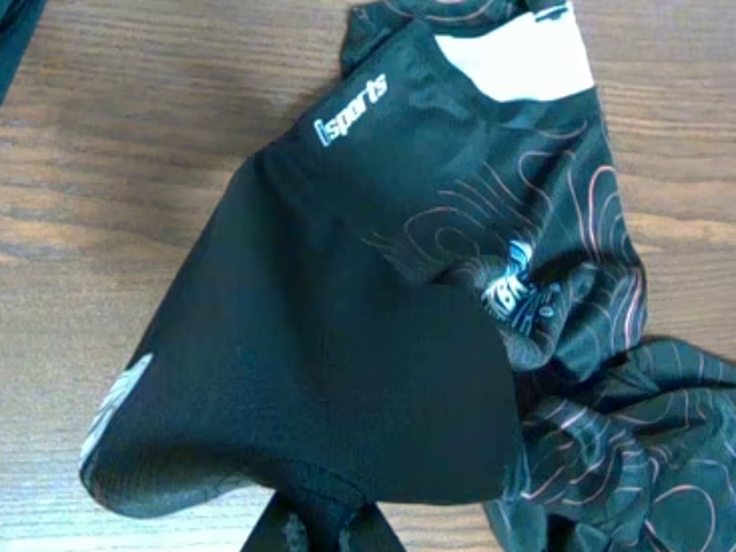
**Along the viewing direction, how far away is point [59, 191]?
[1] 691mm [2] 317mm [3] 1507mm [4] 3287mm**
2

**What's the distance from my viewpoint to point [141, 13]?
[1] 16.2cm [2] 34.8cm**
2

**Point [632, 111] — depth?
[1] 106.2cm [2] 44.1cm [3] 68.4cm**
2

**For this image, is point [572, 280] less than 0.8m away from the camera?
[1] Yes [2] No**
1

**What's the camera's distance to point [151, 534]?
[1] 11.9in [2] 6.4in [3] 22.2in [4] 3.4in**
1

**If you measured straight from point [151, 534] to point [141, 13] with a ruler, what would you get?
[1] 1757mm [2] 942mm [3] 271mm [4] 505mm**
3

